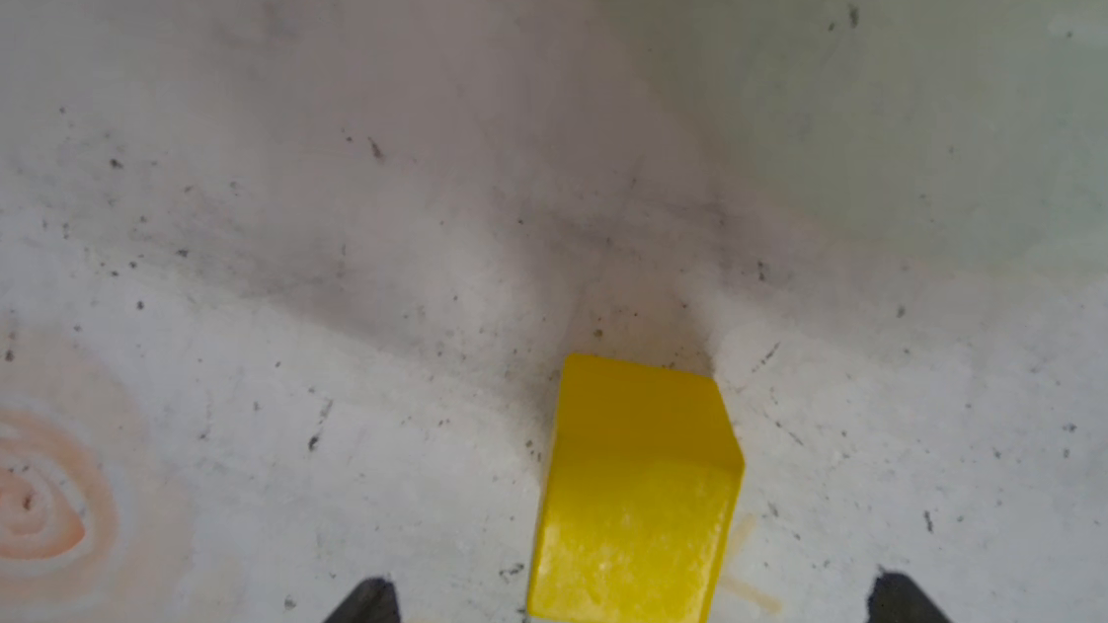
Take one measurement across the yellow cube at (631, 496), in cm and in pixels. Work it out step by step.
True span ~ 2.9 cm
Edge pixels: (545, 483), (731, 513)
Apparent span = sqrt((731 - 545)**2 + (513 - 483)**2) = 188 px
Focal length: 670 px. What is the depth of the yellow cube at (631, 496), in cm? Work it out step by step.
Distance from the camera = focal length * true span / apparent span = 670 * 2.9 / 188 = 10.3 cm
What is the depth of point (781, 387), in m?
0.13
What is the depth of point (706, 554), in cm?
10.4
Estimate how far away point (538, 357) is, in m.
0.13
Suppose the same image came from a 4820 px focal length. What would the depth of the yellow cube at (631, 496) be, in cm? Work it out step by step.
Distance from the camera = focal length * true span / apparent span = 4820 * 2.9 / 188 = 74.4 cm
